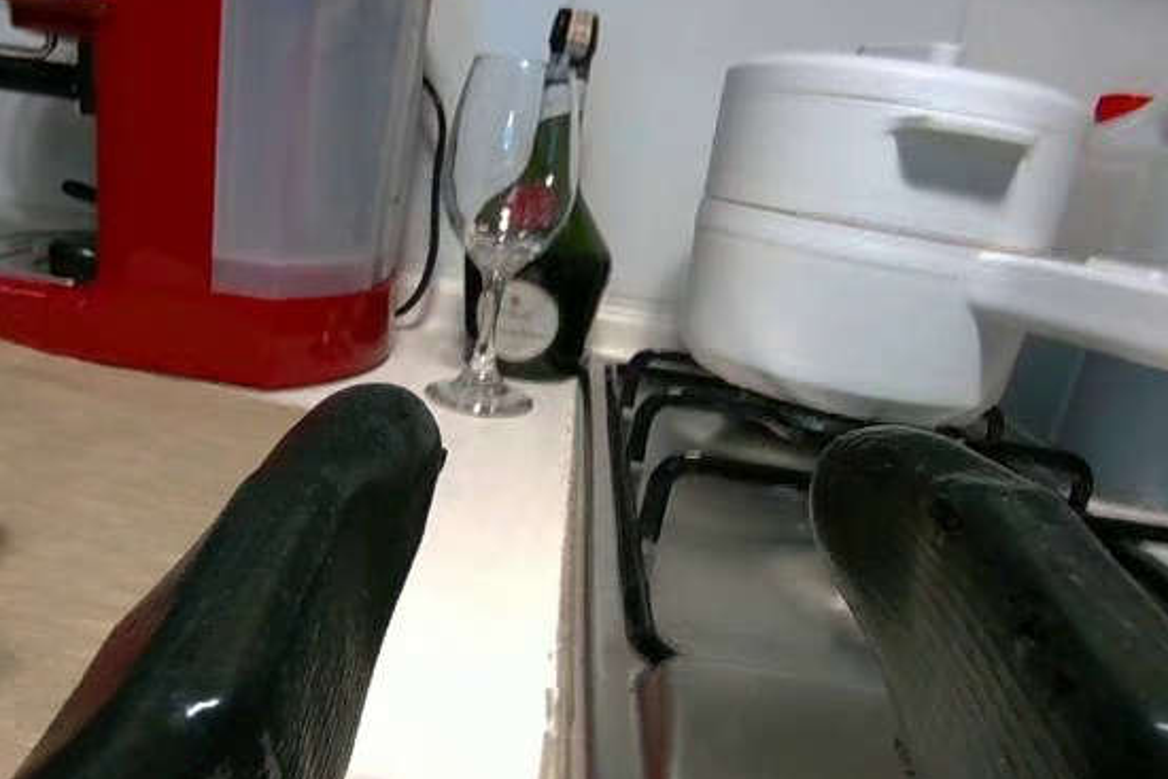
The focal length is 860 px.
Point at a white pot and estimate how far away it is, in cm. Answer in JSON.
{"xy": [882, 143], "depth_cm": 40.6}
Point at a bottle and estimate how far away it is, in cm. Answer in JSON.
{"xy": [551, 302], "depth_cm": 56.2}
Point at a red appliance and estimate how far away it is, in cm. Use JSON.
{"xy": [245, 9], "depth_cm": 43.3}
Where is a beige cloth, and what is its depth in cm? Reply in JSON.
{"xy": [79, 476], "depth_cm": 33.7}
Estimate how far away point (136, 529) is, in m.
0.30
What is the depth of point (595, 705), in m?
0.23
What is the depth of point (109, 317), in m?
0.47
